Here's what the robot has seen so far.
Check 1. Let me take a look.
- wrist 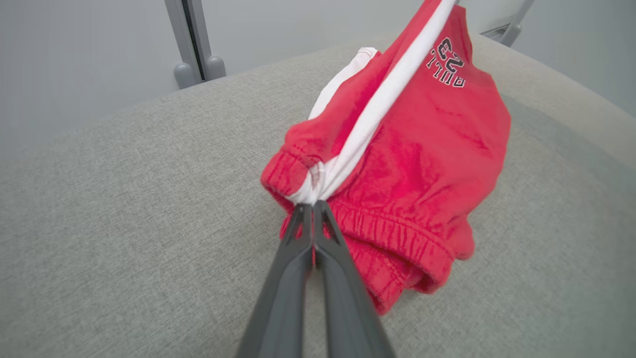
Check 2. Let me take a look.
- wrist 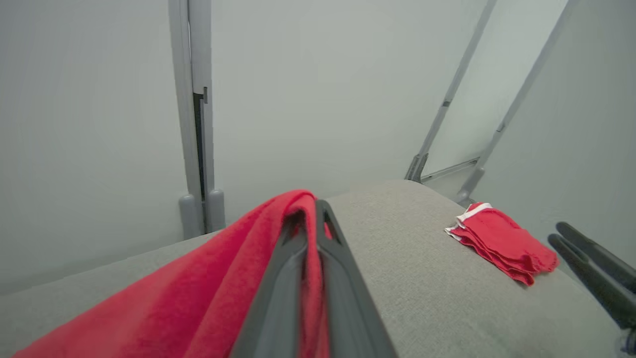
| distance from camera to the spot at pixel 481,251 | 43.0 centimetres |
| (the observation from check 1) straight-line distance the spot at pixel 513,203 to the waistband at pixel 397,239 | 15.1 centimetres |
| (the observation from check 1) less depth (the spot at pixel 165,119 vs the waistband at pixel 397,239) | the waistband at pixel 397,239 |
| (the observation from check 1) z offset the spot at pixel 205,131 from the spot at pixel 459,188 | 6.4 centimetres |
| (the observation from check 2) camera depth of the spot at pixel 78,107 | 40.3 centimetres |
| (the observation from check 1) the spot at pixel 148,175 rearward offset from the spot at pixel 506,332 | 3.7 centimetres |
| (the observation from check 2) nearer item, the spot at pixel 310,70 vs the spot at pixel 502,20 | the spot at pixel 310,70 |
